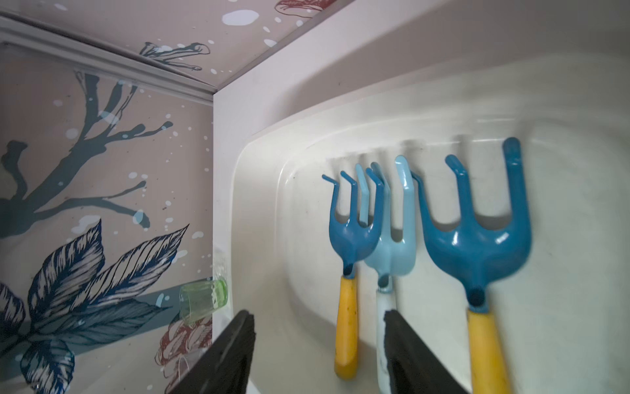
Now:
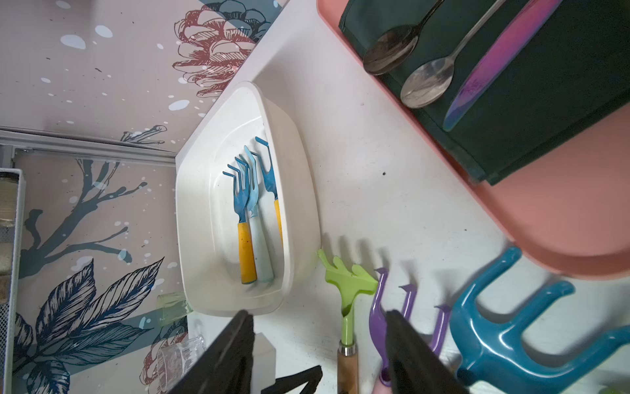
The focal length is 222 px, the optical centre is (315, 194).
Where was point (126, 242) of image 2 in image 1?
[143, 202]
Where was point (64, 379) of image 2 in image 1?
[67, 360]
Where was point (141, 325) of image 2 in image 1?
[158, 303]
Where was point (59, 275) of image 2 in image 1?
[56, 237]
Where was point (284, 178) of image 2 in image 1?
out of view
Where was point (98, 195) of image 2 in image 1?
[107, 132]
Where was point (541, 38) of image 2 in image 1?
out of view
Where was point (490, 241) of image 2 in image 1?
out of view
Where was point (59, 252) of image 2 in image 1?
[54, 207]
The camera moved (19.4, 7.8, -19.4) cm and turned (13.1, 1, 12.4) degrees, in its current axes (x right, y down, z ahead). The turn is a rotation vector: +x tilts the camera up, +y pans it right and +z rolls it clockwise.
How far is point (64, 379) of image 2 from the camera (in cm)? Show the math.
In image 1: (67, 360)
Lens distortion: small, but non-square pixels can throw off triangulation
Estimated depth: about 52.9 cm
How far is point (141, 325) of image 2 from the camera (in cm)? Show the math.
In image 1: (158, 303)
Lens distortion: small, but non-square pixels can throw off triangulation
Estimated depth: about 64.2 cm
